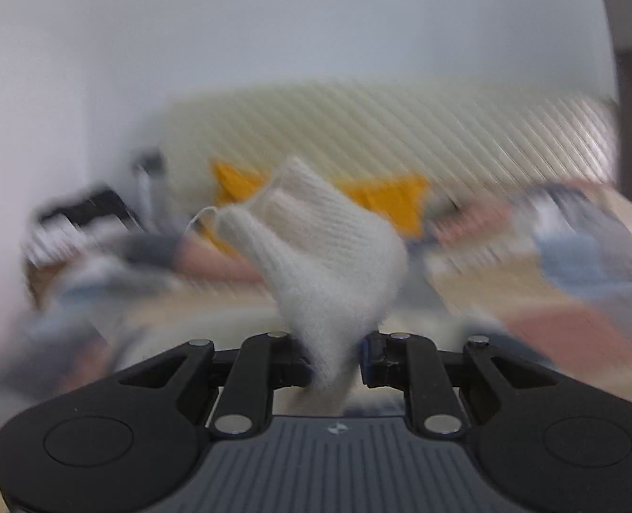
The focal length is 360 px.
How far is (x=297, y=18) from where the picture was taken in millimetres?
1131

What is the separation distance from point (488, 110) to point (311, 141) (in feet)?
2.045

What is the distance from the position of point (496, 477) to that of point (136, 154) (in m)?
1.568

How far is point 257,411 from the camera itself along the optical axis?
68 millimetres

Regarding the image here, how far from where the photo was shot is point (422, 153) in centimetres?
109.3

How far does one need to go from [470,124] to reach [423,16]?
48.3 cm

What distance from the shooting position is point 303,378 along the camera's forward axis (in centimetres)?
10.5

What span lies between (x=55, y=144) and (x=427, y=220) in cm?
148.2

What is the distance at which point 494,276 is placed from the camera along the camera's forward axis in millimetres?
624

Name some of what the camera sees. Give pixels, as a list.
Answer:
- cream knit garment [326, 261]

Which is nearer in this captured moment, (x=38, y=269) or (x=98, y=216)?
(x=38, y=269)

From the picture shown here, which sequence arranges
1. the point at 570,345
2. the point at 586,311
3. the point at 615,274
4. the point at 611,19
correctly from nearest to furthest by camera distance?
1. the point at 570,345
2. the point at 586,311
3. the point at 615,274
4. the point at 611,19

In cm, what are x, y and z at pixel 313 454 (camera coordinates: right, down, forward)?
(-0.1, 3.5, 5.6)

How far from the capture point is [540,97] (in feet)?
3.324

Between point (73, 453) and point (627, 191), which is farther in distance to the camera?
point (627, 191)

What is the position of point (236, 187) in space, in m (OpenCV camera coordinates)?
(-0.239, -0.203, 1.034)

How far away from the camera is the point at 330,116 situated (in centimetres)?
110.5

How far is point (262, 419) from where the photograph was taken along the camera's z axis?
65 mm
